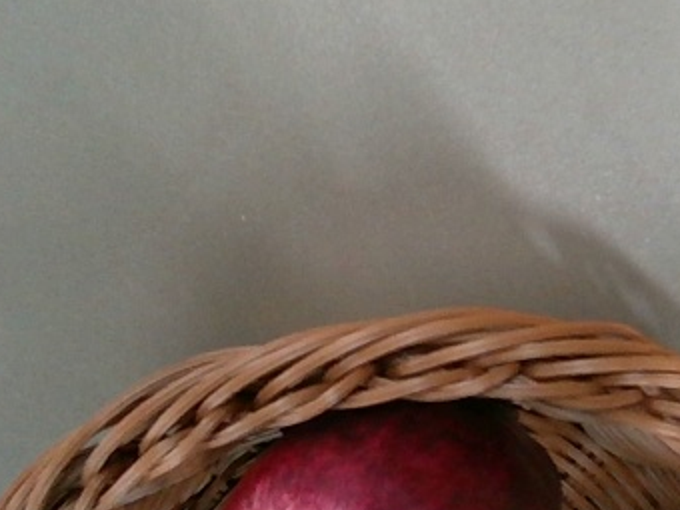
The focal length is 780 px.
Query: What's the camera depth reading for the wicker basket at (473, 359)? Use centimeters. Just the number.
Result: 14.4
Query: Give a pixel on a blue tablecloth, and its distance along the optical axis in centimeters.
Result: Blue tablecloth not visible
